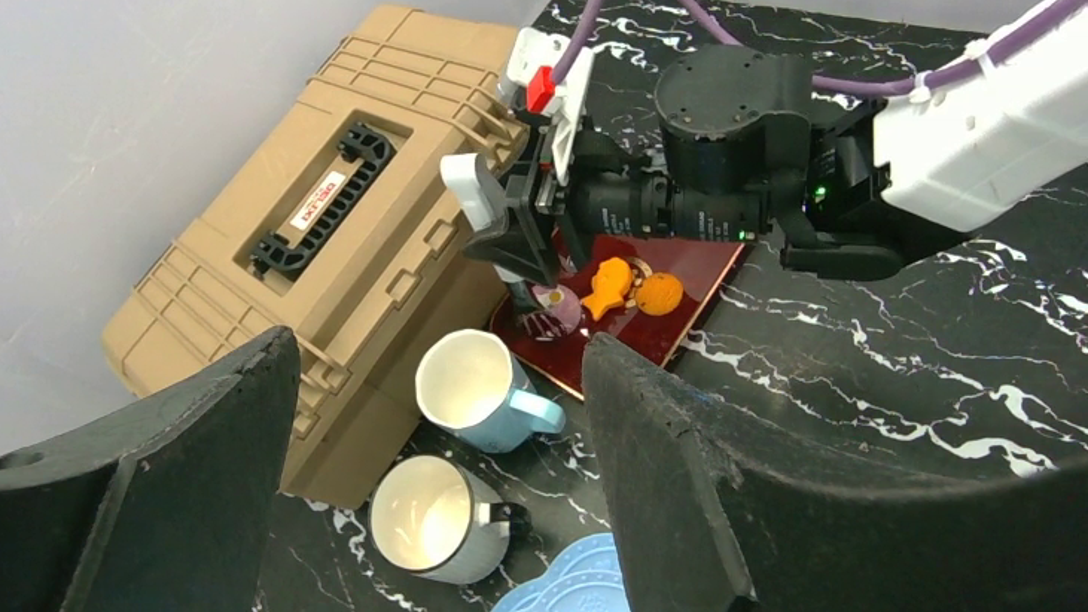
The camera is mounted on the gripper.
- longest side of the blue mug near column 480, row 399: 110 millimetres
- the white mug near column 439, row 518 length estimate: 114 millimetres
- farthest of the red tray and the blue mug near column 480, row 399: the red tray
- grip width for the white mug near column 439, row 518: 81 millimetres
- estimated depth of the white mug near column 439, row 518: 479 millimetres
- object width the blue mug near column 480, row 399: 74 millimetres
